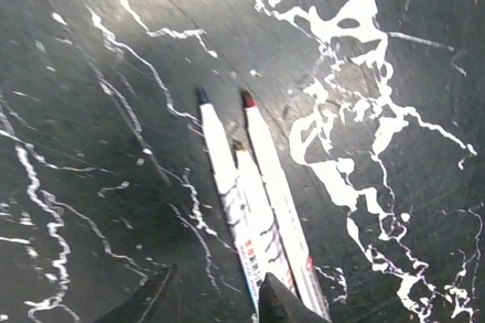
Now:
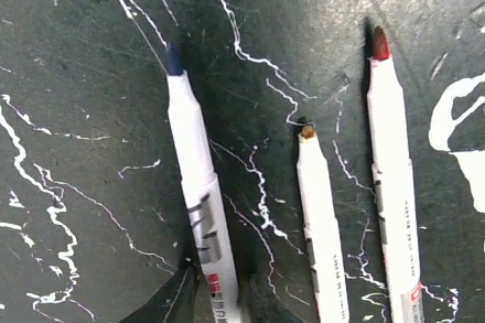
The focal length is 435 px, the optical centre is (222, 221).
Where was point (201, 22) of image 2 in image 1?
[149, 95]
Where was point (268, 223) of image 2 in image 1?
[202, 224]
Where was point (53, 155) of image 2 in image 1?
[57, 183]
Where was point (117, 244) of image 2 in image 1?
[98, 250]
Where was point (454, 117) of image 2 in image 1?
[303, 141]
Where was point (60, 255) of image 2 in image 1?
[54, 263]
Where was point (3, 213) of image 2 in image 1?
[16, 230]
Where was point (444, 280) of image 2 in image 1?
[330, 260]
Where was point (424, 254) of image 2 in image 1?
[310, 239]
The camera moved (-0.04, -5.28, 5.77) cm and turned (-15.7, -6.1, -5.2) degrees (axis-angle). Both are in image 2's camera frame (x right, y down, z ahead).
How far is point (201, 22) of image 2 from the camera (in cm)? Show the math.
In image 1: (149, 95)
Lens distortion: small
Corrected for the turn = (149, 95) rotated by (15.7, 6.1, 5.2) degrees = (209, -52)
Parallax in y = -52 - 22 = -74 px
Pixels from centre = -52 - 221 = -273 px
Depth = (focal length * move down - pixels from centre * move ahead) / parallax = (435 * (-5.28) - (-273) * 5.77) / (-74) = (-2296.8 - (-1575.21)) / (-74) = -721.59 / (-74) = 9.8 cm
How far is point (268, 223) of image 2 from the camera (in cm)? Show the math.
In image 1: (202, 224)
Lens distortion: small
Corrected for the turn = (202, 224) rotated by (15.7, 6.1, 5.2) degrees = (254, 102)
Parallax in y = 102 - 223 = -121 px
Pixels from centre = 102 - 221 = -119 px
Depth = (focal length * move down - pixels from centre * move ahead) / parallax = (435 * (-5.28) - (-119) * 5.77) / (-121) = (-2296.8 - (-686.63)) / (-121) = -1610.17 / (-121) = 13.3 cm
